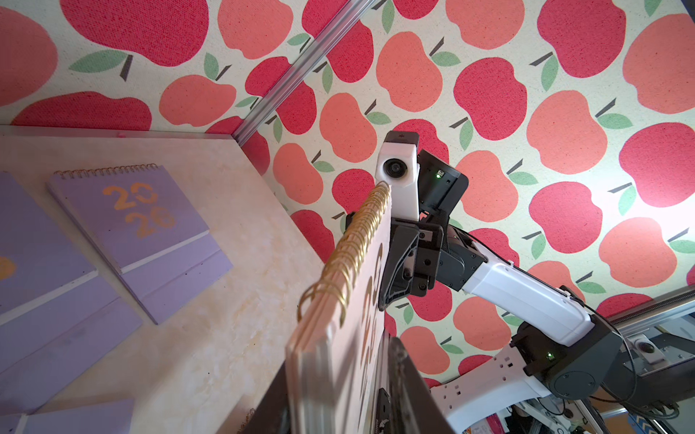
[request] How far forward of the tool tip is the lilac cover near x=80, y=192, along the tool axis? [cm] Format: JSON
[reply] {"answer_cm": 22.5}
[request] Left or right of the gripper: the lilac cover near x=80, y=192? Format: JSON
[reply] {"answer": "left"}
